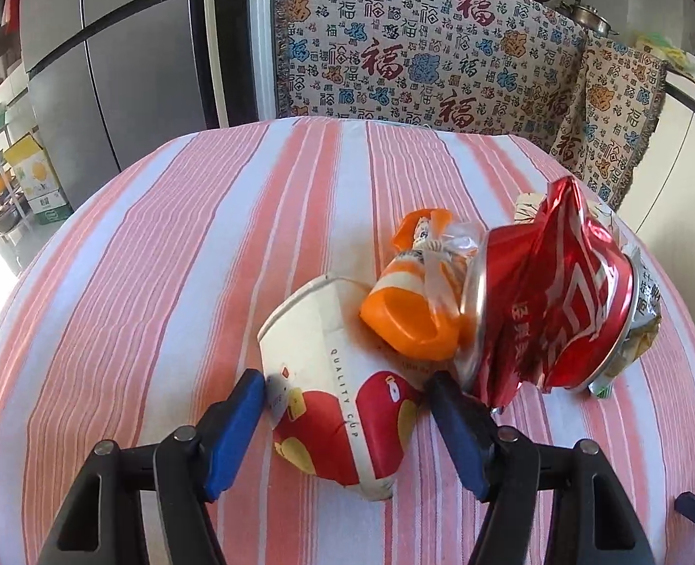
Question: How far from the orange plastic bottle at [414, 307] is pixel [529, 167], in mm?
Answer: 278

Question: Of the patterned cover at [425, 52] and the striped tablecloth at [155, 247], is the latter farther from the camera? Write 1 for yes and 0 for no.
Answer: 0

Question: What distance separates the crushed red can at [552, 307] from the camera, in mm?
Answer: 71

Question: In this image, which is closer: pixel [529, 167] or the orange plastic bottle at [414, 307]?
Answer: orange plastic bottle at [414, 307]

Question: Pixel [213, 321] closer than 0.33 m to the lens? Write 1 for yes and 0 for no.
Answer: 1

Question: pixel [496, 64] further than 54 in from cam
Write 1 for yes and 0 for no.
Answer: 0

